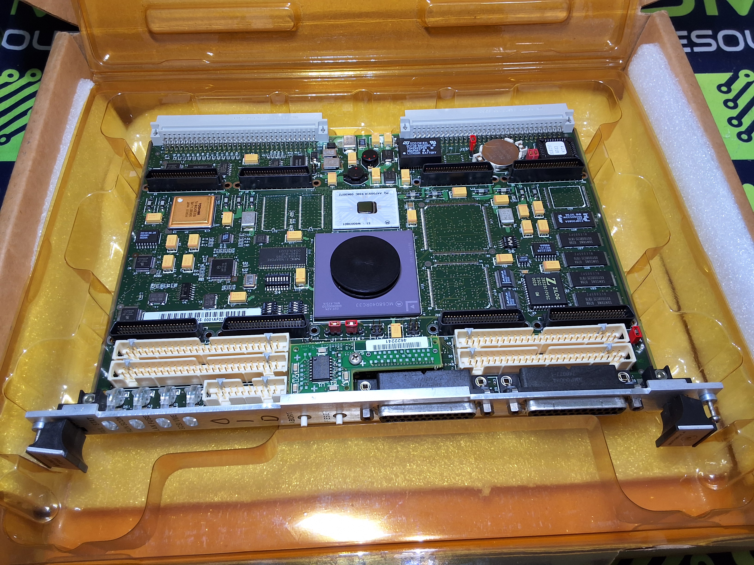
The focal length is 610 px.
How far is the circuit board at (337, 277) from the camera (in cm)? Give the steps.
Endpoints: (114, 310), (633, 310)
Physical span ≈ 24.4 cm
Span in the image = 633 - 114 = 519 px
Distance = focal length · physical span / span in the image = 610 · 24.4 / 519 = 28.7 cm
